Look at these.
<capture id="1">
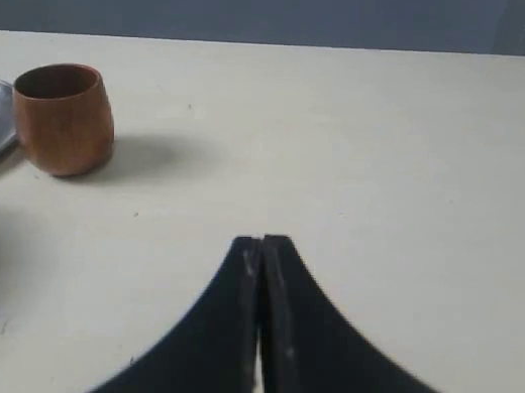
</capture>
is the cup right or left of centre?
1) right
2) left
2
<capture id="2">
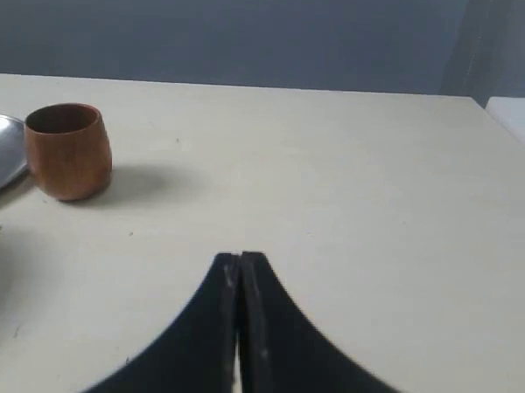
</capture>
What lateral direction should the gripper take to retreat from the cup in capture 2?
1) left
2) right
2
